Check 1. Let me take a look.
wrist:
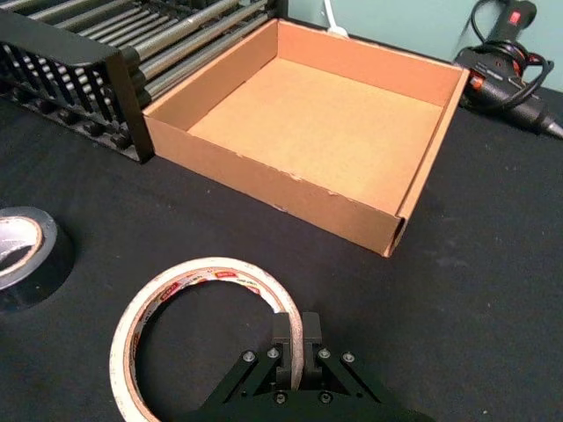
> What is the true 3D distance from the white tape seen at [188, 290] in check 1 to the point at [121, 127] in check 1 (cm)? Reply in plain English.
The vector from the white tape seen at [188, 290] in check 1 to the point at [121, 127] in check 1 has a length of 13.4 centimeters.
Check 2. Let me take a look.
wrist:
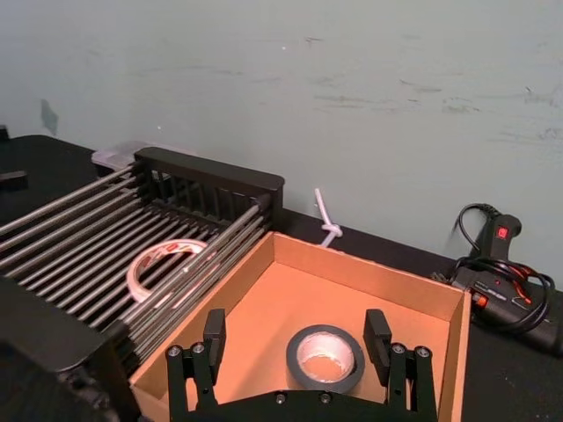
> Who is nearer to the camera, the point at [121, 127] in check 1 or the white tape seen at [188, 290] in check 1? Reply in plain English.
Of the point at [121, 127] in check 1 and the white tape seen at [188, 290] in check 1, the shallower in depth is the white tape seen at [188, 290] in check 1.
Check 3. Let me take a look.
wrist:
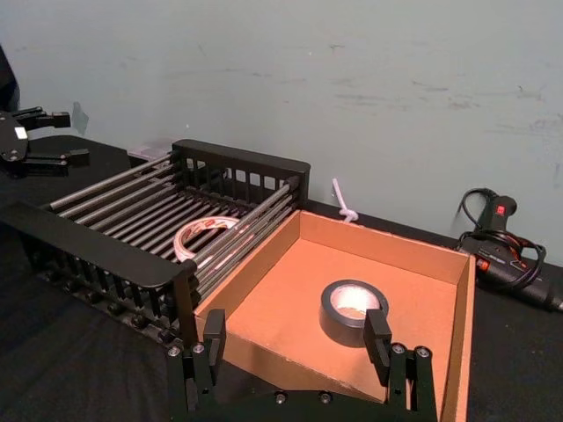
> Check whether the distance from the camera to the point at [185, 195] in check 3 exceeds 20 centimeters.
yes
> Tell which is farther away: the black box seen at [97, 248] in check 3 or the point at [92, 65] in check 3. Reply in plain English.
Of the two, the black box seen at [97, 248] in check 3 and the point at [92, 65] in check 3, the farther is the point at [92, 65] in check 3.
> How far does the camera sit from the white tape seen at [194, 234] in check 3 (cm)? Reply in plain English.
The camera is separated from the white tape seen at [194, 234] in check 3 by 42.6 centimeters.
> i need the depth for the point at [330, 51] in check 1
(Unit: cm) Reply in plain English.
Seen from the camera, the point at [330, 51] in check 1 lies at a depth of 35.4 centimeters.
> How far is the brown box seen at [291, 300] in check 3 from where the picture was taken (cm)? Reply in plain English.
Along the camera's viewing axis, the brown box seen at [291, 300] in check 3 is 34.5 centimeters out.
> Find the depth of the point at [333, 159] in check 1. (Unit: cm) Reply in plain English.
The camera sees the point at [333, 159] in check 1 at a depth of 28.1 centimeters.
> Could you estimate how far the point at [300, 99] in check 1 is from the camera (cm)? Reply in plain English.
The camera's distance to the point at [300, 99] in check 1 comes out to 33.5 centimeters.
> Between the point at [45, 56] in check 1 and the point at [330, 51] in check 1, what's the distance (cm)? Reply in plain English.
The distance from the point at [45, 56] in check 1 to the point at [330, 51] in check 1 is 25.2 centimeters.
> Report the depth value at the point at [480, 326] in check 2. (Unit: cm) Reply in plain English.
The range from the camera to the point at [480, 326] in check 2 is 31.1 centimeters.
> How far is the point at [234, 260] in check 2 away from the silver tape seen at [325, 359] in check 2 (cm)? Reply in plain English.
The real-world distance between the point at [234, 260] in check 2 and the silver tape seen at [325, 359] in check 2 is approximately 12.2 centimeters.
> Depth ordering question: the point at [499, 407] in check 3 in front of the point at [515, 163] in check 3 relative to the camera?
yes
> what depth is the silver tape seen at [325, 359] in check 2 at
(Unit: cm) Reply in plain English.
The silver tape seen at [325, 359] in check 2 sits 28.6 centimeters from the camera.
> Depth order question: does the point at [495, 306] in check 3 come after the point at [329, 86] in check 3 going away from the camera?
no
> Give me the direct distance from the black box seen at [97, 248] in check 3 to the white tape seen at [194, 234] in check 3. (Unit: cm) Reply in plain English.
From the black box seen at [97, 248] in check 3 to the white tape seen at [194, 234] in check 3 it is 15.8 centimeters.
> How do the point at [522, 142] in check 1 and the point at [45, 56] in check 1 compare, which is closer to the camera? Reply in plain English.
In the depth comparison of the point at [522, 142] in check 1 and the point at [45, 56] in check 1, the closer one is the point at [45, 56] in check 1.
